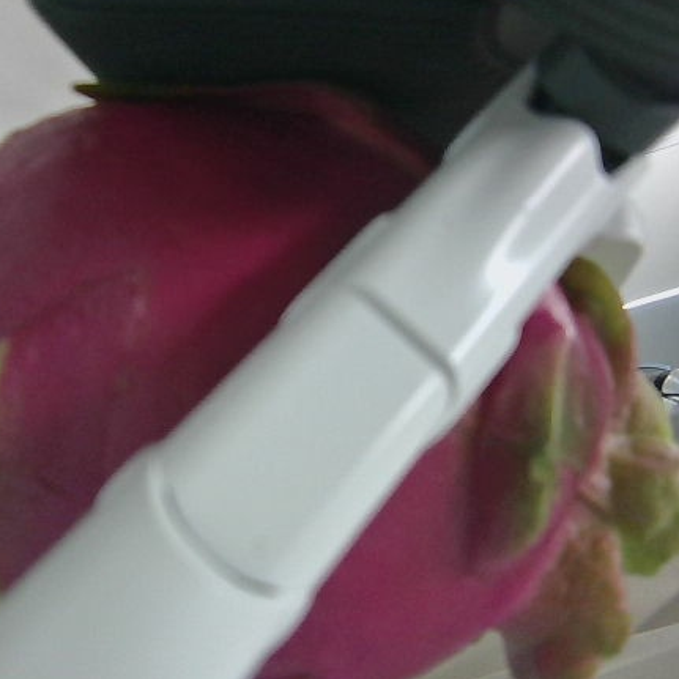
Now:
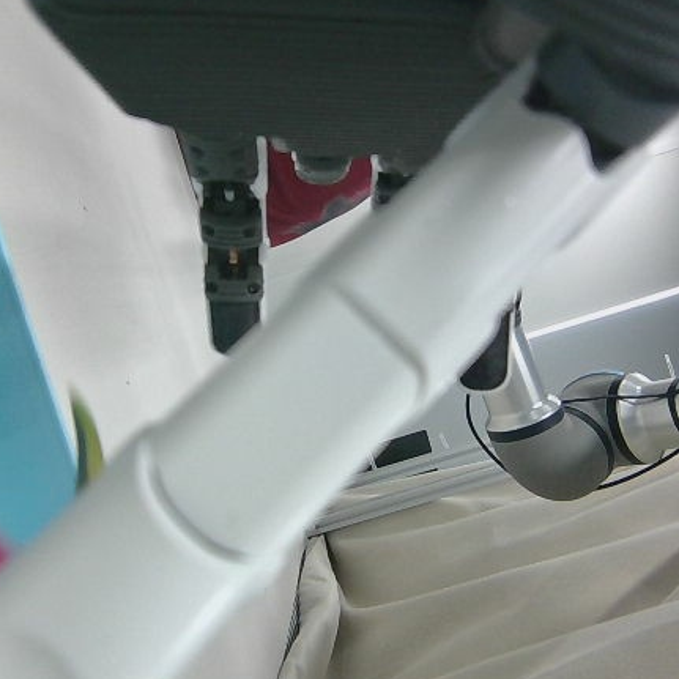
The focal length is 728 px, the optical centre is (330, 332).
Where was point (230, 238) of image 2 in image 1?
moved
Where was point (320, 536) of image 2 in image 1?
hidden
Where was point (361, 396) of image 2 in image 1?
moved
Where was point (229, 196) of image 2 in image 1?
moved
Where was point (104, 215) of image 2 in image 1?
hidden
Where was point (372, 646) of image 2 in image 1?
hidden
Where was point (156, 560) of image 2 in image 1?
moved
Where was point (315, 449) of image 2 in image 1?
moved
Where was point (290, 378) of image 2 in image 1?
moved
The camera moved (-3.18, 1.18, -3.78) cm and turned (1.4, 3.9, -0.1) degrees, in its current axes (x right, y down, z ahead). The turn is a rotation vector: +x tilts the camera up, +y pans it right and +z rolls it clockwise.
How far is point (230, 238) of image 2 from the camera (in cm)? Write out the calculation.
In image 1: it moved, so can't triangulate
Depth ≈ 19.5 cm
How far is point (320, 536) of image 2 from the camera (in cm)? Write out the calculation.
In image 1: hidden, so can't triangulate
Depth ≈ 130.5 cm
